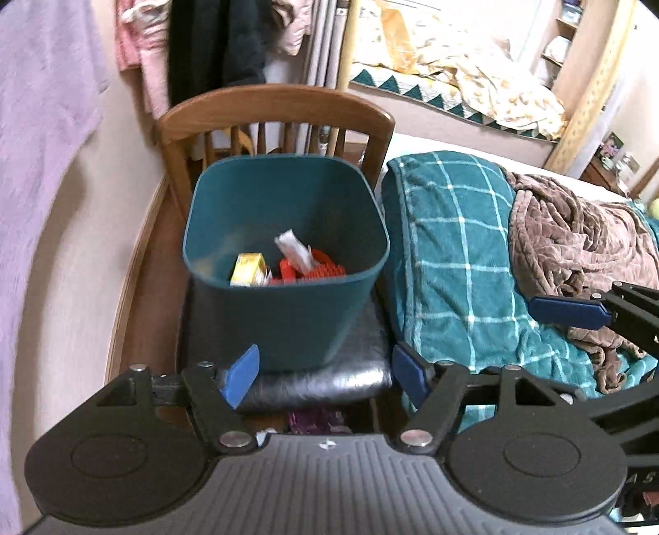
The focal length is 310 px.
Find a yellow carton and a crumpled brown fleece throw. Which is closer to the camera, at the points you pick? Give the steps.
Yellow carton: at (248, 270), depth ~ 51.6 cm
Crumpled brown fleece throw: at (577, 247), depth ~ 59.0 cm
Comparison: 51.6 < 59.0
Answer: yellow carton
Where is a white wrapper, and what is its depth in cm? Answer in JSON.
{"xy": [293, 250], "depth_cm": 49.5}
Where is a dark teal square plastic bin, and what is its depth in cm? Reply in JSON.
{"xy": [288, 313], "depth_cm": 33.3}
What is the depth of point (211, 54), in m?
0.686
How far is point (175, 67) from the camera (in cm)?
76.6
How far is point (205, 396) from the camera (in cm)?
7.7
